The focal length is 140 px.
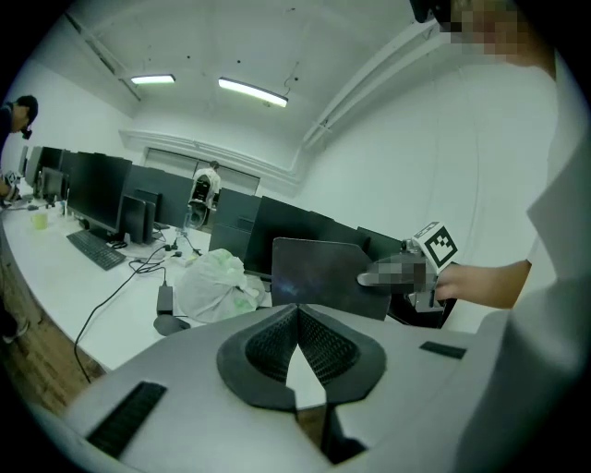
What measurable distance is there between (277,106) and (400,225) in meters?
3.14

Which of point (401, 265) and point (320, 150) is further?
point (320, 150)

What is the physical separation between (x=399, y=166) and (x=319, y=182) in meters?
1.56

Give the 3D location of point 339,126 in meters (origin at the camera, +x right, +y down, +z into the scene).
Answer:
(0.821, -2.118, 2.205)

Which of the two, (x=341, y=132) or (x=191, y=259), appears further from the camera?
(x=341, y=132)

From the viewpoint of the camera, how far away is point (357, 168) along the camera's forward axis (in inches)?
57.93

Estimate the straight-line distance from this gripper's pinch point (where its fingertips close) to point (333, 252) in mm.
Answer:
168

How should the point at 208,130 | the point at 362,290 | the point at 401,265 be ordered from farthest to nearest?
the point at 208,130 → the point at 362,290 → the point at 401,265

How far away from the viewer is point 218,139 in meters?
2.49

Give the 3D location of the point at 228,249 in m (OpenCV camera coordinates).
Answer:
(-0.328, 0.066, 0.632)

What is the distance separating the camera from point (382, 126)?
1.18m

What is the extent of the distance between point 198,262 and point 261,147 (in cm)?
319.8

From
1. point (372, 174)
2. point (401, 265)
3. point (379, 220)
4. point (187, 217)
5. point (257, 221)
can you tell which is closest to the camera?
point (401, 265)

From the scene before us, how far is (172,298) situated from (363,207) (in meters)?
1.48

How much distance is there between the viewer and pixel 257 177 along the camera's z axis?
337.2 centimetres

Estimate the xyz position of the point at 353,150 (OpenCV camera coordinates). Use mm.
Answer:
(769, -1172, 1642)

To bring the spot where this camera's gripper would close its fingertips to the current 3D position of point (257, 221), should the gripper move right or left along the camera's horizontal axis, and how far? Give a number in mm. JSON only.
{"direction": "left", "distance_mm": 161}

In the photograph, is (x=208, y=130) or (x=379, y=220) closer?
(x=379, y=220)

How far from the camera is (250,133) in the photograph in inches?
103.17

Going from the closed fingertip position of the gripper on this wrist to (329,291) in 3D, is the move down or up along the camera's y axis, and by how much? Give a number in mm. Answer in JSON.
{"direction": "down", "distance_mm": 42}

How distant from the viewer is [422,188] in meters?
0.72

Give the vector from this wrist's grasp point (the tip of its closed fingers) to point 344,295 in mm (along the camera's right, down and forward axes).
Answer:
(79, 52, 121)

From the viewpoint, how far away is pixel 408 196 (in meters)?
0.82

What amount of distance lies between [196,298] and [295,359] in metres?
0.36

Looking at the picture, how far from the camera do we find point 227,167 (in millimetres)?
3111

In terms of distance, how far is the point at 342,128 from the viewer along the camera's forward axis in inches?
82.96

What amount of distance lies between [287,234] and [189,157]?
408.9 centimetres
